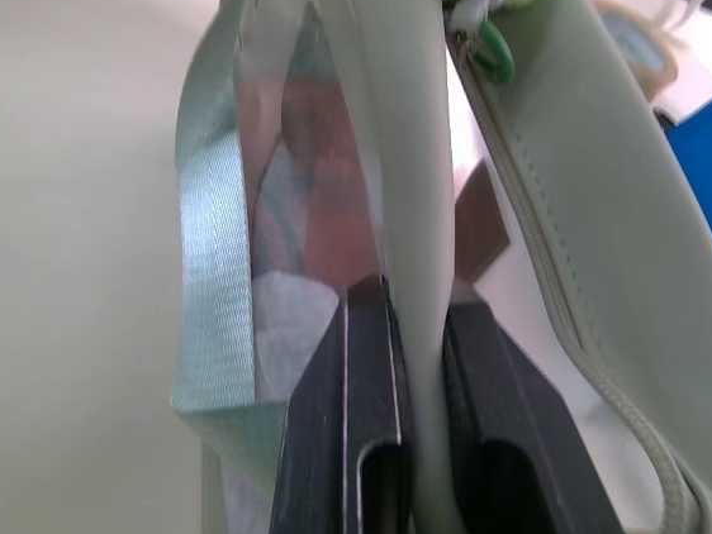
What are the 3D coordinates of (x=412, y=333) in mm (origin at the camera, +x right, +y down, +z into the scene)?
(8, 9, 69)

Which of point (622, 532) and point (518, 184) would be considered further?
point (518, 184)

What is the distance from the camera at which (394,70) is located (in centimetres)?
8.1

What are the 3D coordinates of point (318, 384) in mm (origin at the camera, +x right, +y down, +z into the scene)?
(-5, 15, 63)

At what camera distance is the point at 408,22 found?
0.084 metres

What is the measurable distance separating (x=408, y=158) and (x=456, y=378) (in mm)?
34

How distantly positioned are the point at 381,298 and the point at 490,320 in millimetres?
16

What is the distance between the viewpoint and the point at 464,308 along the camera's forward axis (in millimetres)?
72

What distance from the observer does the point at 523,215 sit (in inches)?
4.27

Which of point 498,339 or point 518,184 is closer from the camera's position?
point 498,339

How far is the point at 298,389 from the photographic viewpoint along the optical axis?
64 mm

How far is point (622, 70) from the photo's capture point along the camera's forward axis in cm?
10.0

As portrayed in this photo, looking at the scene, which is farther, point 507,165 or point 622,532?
point 507,165

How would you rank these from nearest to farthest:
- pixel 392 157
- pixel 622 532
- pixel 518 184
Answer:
1. pixel 622 532
2. pixel 392 157
3. pixel 518 184

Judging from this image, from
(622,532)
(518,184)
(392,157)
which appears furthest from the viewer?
(518,184)

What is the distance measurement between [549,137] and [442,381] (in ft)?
0.211

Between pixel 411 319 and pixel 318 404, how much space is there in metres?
0.018

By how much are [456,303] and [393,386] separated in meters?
0.018

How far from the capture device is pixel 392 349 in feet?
0.218

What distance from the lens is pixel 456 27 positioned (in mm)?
99

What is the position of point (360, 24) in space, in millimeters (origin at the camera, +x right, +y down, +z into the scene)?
(1, -41, 85)

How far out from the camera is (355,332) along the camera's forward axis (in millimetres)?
69
